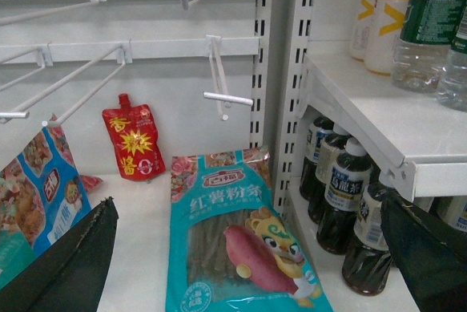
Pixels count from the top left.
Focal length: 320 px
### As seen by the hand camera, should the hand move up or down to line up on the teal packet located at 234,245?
down

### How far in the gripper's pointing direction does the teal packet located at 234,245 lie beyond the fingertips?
about 232 mm

